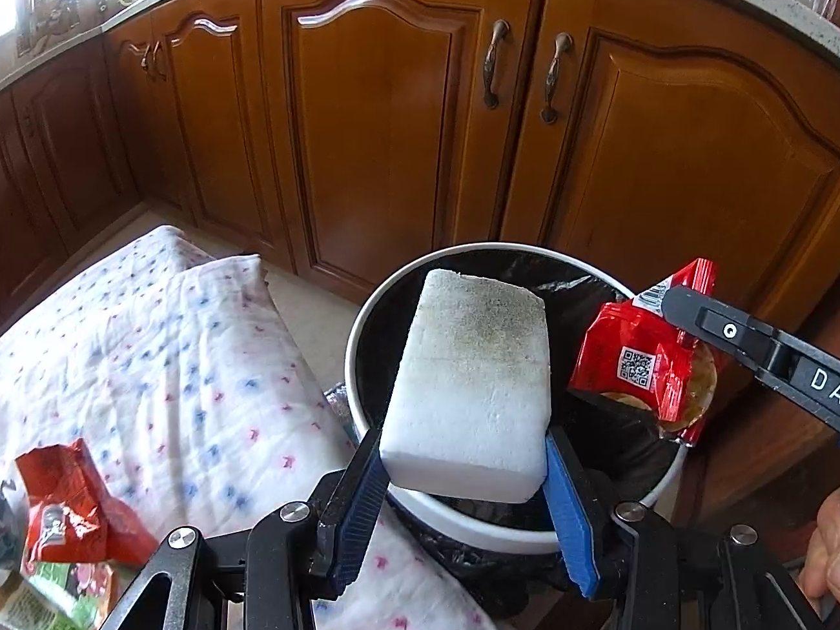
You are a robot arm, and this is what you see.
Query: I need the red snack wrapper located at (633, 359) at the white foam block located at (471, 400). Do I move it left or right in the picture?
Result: left
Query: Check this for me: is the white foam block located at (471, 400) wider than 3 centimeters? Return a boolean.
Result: True
